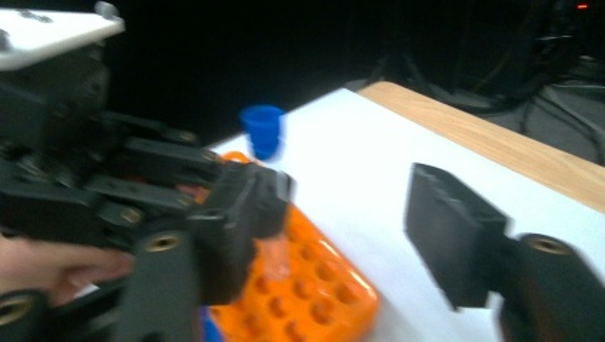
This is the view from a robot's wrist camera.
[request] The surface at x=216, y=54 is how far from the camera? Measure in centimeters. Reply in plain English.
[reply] I'd say 100.5 cm.
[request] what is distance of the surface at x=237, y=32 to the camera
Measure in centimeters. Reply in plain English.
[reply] It's roughly 102.6 cm from the lens.
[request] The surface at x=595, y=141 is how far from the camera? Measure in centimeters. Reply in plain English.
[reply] It's about 123.9 cm away.
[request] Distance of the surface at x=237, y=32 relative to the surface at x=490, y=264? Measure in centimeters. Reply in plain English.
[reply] I'd say 110.3 cm.
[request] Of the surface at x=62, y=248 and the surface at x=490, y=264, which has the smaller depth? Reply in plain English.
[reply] The nearer one is the surface at x=490, y=264.
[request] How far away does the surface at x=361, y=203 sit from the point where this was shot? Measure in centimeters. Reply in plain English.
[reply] Its depth is about 34.9 cm.
